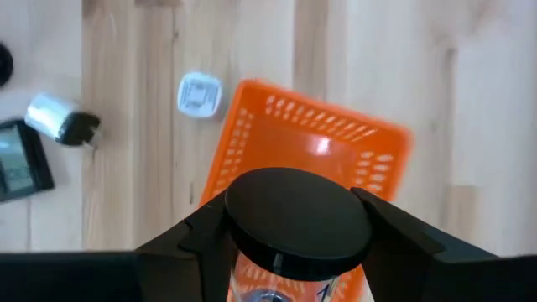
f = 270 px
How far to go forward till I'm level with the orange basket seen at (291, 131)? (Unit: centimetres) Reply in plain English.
Along the tool axis, the orange basket sits beyond the tool tip by 11.9 cm.
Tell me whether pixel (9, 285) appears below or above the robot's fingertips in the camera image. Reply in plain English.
Pixel (9, 285) appears below the robot's fingertips in the camera image.
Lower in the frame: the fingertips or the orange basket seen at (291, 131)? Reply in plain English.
In the frame, the fingertips appear lower than the orange basket seen at (291, 131).
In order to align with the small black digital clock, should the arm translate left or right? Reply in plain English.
The small black digital clock is positioned to the gripper's left.
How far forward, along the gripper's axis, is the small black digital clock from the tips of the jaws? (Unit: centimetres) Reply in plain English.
Only counting the approach direction, the small black digital clock is forward of the fingertip plane by 10.2 cm.
